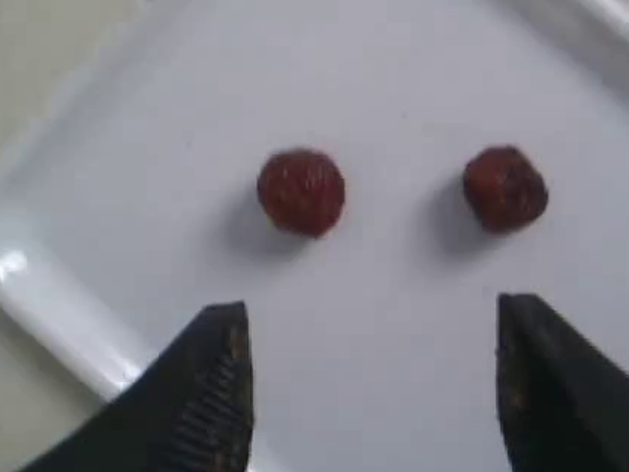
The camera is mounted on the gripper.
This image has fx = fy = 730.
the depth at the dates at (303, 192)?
I'd say 21.1 centimetres.
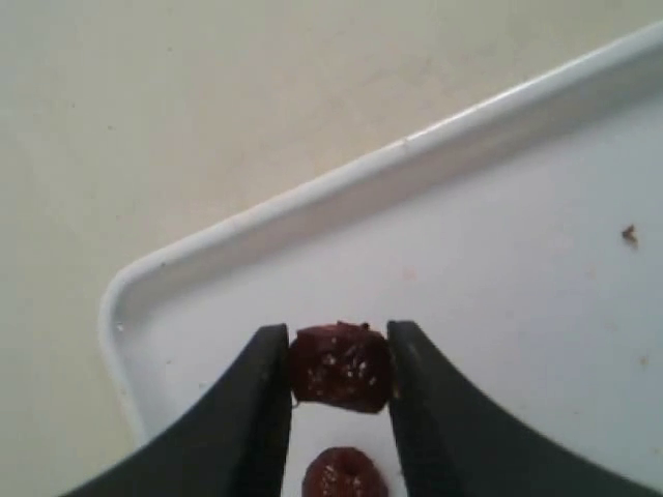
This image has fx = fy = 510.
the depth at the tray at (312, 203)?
I'd say 18.4 centimetres.
